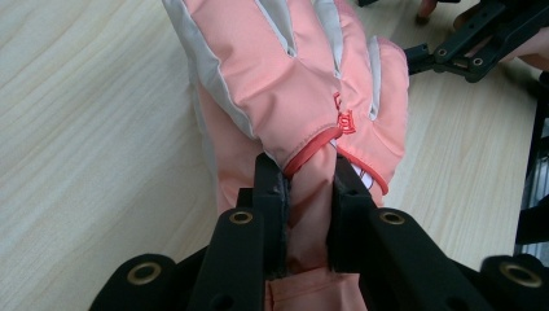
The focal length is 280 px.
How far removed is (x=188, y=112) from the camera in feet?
0.588

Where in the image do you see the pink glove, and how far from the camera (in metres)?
(304,91), 0.090 metres

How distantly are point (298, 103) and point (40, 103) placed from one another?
0.156 meters

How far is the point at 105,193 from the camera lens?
0.153 m

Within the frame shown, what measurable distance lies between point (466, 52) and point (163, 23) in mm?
208

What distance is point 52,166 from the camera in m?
0.150

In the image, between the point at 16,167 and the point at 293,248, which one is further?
the point at 16,167

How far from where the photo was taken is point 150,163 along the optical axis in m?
0.164

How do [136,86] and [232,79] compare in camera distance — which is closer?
[232,79]

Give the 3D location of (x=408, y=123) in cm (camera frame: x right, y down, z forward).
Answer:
(10.9, -2.6, 22.9)

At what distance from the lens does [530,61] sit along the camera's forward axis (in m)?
0.233

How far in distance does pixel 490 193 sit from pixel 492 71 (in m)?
0.130

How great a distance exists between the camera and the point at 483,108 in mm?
260

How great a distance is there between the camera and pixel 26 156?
148 mm

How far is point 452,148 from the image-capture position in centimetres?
23.5

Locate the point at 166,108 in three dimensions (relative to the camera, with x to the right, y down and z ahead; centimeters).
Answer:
(-6.8, -3.0, 17.6)

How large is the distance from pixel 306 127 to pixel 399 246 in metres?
0.042

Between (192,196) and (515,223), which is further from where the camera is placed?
(515,223)
